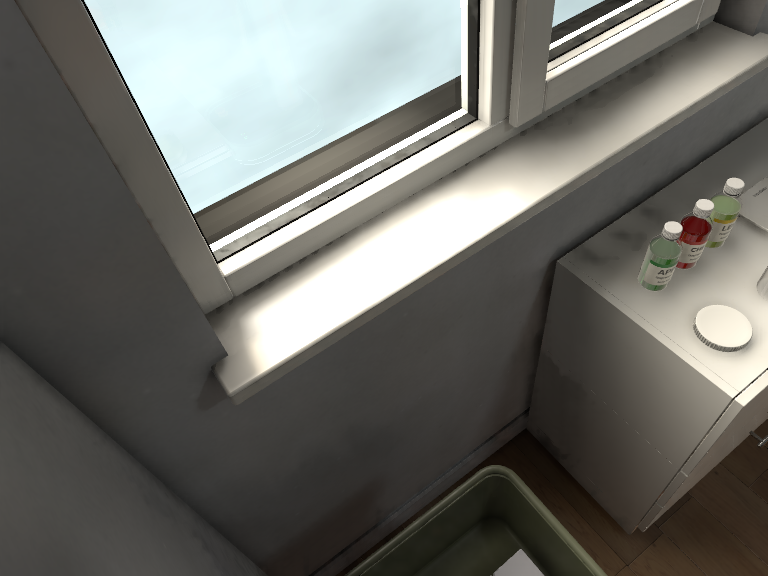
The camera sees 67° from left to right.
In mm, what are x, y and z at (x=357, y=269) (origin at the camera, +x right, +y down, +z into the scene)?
(-40, -28, 873)

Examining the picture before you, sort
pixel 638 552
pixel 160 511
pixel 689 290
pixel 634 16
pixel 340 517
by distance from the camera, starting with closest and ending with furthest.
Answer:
pixel 160 511, pixel 634 16, pixel 689 290, pixel 340 517, pixel 638 552

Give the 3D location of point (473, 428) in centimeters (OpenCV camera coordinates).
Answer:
(24.3, 38.1, 158.1)

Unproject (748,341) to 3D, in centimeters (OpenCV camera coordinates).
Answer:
(63.8, 9.4, 102.0)

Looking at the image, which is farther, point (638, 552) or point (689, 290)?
point (638, 552)

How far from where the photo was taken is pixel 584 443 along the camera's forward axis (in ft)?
5.03

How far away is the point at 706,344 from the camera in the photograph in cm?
104.1

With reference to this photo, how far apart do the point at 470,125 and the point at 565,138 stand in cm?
17.1

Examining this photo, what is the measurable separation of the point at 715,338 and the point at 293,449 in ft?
2.56

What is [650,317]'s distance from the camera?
109.0cm

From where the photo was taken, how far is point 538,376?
5.100 feet

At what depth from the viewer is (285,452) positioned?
1061mm

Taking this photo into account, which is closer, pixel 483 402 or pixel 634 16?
pixel 634 16

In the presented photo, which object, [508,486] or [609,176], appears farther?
[609,176]

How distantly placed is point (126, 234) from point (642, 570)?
5.122ft

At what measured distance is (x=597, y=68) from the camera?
3.295 ft

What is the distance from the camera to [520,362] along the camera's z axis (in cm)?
148.1

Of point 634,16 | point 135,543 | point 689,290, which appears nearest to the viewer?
point 135,543

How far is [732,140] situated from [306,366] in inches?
45.99

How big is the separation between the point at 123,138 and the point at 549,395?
1.26m

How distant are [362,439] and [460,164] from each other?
0.60m

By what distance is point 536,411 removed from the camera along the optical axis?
66.40 inches

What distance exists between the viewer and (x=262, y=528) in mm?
1199
